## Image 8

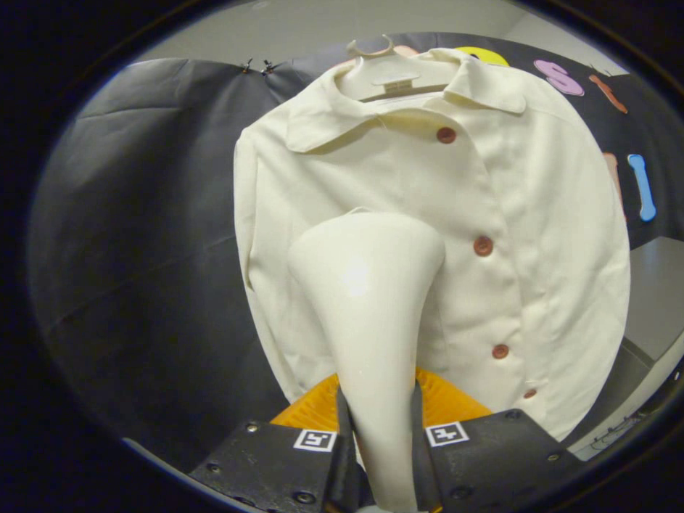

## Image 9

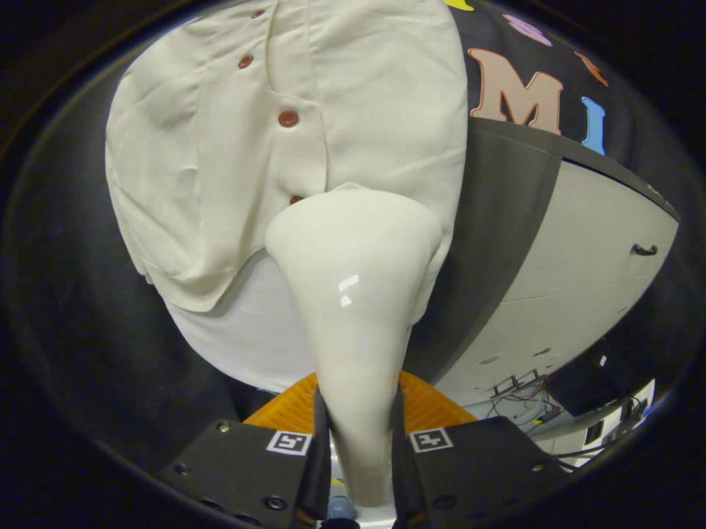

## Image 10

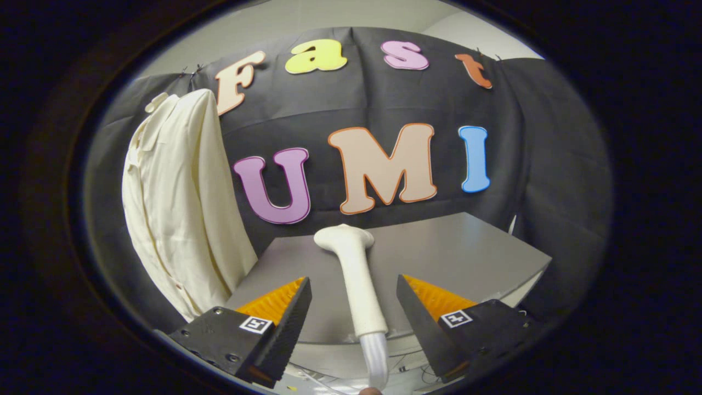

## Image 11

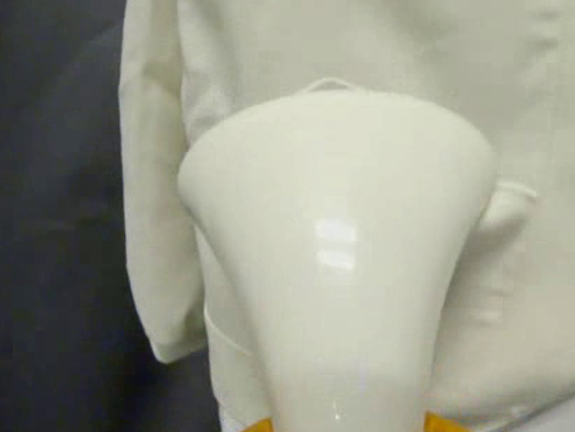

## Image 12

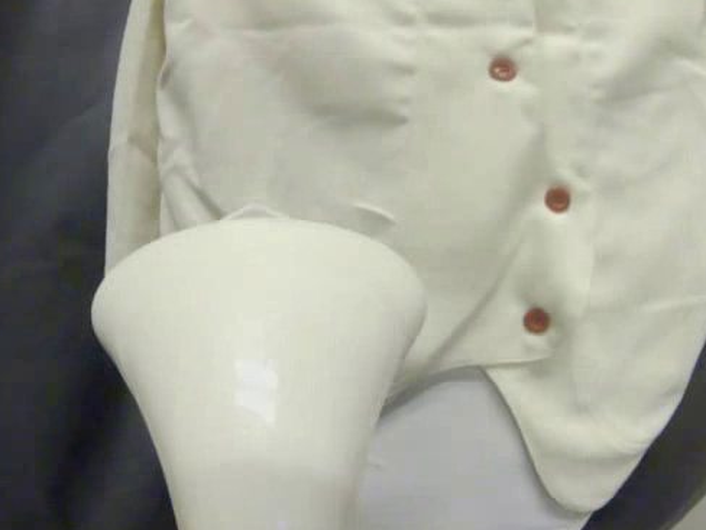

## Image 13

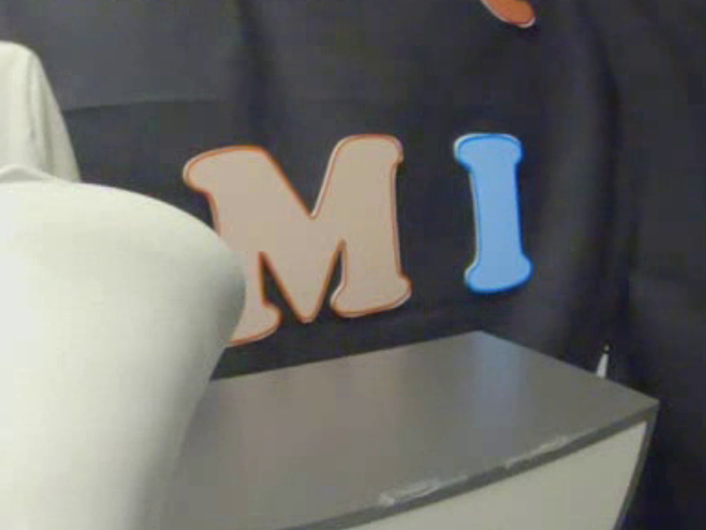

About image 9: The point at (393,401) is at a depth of 3.9 in.
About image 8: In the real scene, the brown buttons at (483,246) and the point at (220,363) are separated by 18.0 in, point to point.
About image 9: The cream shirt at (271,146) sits 5.2 in from the camera.
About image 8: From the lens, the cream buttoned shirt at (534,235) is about 5.3 in away.
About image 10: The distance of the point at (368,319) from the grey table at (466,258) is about 9.1 in.
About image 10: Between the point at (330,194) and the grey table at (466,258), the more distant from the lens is the point at (330,194).
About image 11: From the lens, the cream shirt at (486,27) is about 4.9 in away.
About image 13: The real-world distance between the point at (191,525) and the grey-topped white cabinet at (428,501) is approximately 6.8 in.
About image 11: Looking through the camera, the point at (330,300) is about 4.1 in away.
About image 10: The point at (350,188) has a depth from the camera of 21.4 in.
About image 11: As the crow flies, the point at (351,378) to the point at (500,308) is 3.2 in.
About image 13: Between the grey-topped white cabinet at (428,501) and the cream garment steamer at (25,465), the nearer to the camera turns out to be the cream garment steamer.
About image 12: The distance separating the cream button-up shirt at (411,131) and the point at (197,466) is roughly 7.9 in.
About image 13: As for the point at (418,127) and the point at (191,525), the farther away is the point at (418,127).
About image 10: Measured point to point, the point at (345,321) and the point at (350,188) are 17.0 in apart.
